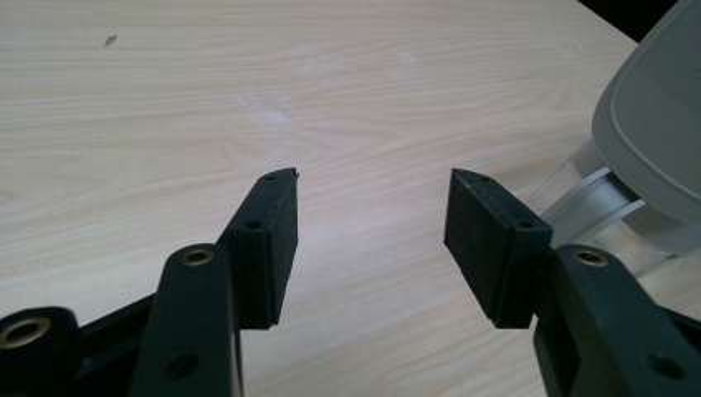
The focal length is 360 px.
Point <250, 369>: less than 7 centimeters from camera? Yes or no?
no
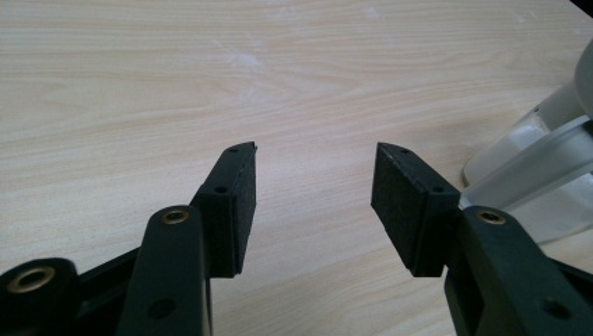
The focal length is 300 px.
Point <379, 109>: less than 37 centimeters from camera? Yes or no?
yes
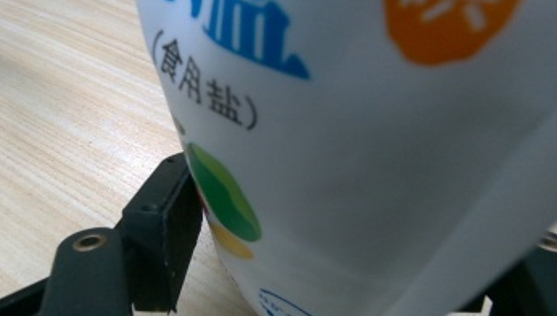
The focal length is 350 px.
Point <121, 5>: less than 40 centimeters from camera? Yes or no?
yes
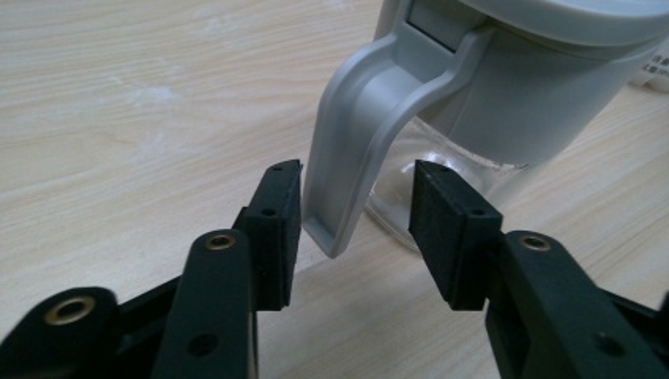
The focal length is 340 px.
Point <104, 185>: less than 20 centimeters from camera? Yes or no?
yes
